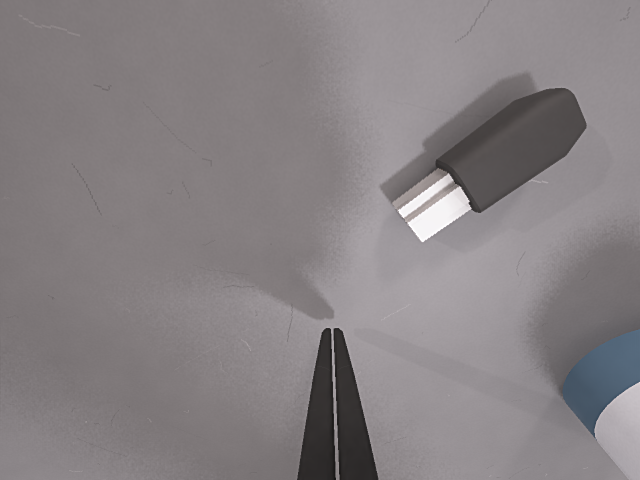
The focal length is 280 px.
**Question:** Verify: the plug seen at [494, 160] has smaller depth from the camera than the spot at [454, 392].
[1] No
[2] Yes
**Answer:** [2]

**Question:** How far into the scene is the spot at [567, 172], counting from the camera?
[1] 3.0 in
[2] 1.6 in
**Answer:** [1]

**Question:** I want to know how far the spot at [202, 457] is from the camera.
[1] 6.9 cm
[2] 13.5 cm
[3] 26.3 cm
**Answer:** [2]

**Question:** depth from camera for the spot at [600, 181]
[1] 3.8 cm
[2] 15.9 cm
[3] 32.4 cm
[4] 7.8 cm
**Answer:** [4]

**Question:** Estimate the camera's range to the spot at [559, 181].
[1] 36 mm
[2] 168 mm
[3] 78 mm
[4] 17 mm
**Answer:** [3]

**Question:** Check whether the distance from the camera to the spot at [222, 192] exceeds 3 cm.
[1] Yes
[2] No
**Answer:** [1]

